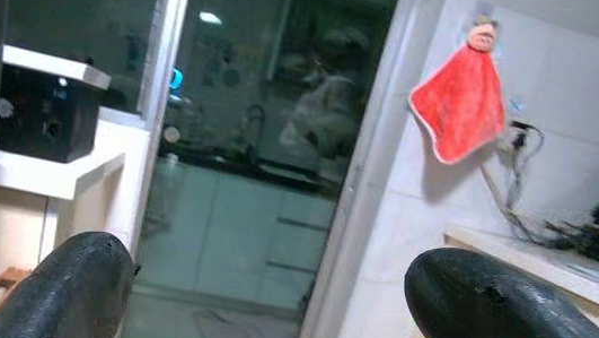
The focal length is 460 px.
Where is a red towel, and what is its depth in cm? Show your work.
Location: (459, 91)
Edges: (441, 67), (503, 127)
Apparent size = sqrt((503 - 441)**2 + (127 - 67)**2) = 86 px
Actual size ~ 19.7 cm
Depth = focal length * actual size / apparent size = 460 * 19.7 / 86 = 105.4 cm
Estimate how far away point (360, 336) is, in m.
1.220
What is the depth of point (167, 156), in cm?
121.1
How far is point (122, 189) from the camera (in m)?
1.108
